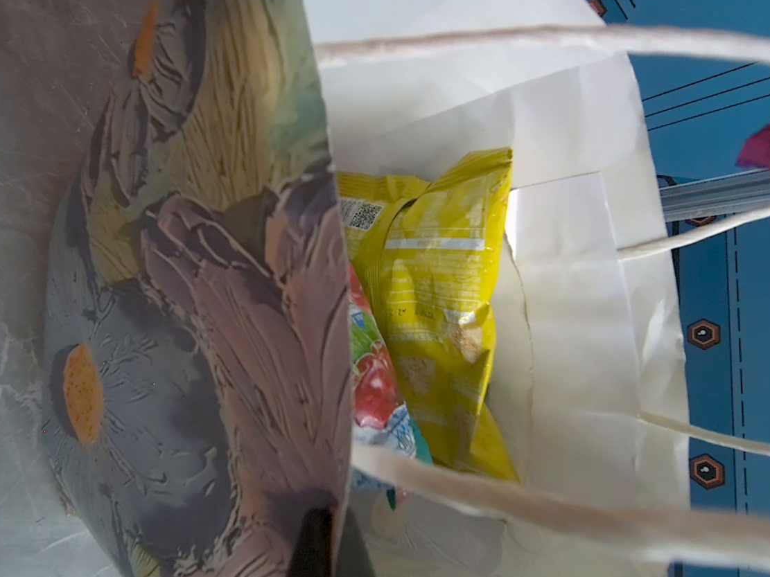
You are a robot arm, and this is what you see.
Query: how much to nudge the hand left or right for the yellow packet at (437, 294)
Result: Right by 4.4cm.
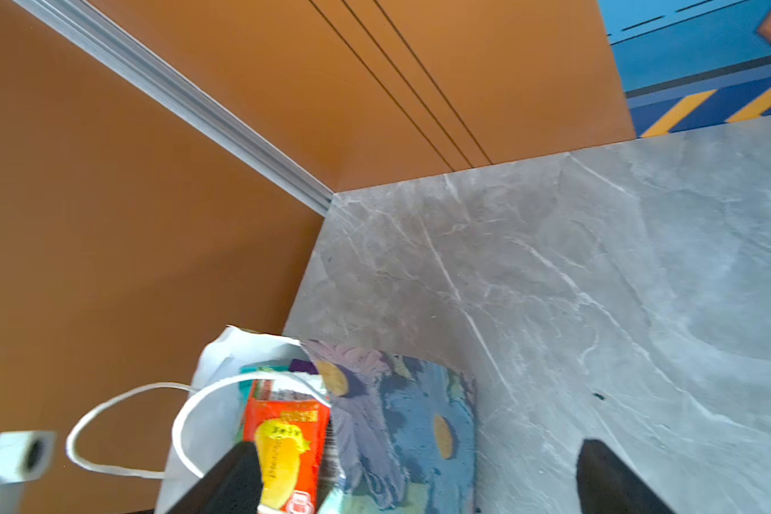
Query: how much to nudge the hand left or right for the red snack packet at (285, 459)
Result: Left by 10.5cm.
